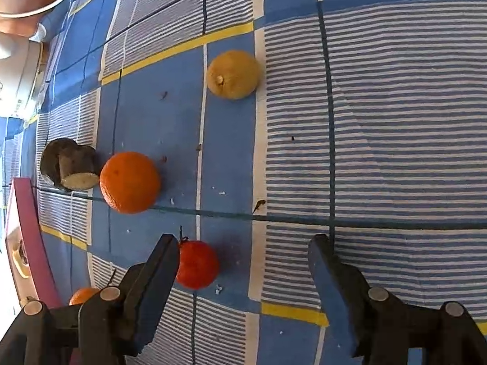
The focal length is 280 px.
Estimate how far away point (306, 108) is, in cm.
12.7
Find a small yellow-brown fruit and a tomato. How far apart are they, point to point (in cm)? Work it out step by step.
Small yellow-brown fruit: pixel (234, 74), depth ~ 12.9 cm
Tomato: pixel (197, 263), depth ~ 13.2 cm
Difference in the image plane ~ 9.5 cm
Depth difference = 13.2 - 12.9 = 0.3 cm
Distance = sqrt(difference in the image plane**2 + depth difference**2) = sqrt(9.5**2 + 0.3**2) = 9.5 cm
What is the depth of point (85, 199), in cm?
22.9
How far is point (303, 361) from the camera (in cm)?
11.1
